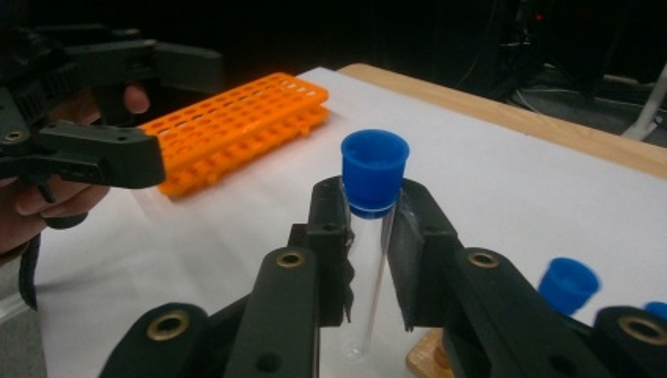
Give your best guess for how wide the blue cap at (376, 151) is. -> The true width of the blue cap at (376, 151) is 12 millimetres.
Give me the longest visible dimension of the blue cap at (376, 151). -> The true length of the blue cap at (376, 151), not its pixel size, is 19 millimetres.
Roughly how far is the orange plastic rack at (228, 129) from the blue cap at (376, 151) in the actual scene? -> Taking depth into account, the orange plastic rack at (228, 129) and the blue cap at (376, 151) are 356 millimetres apart.
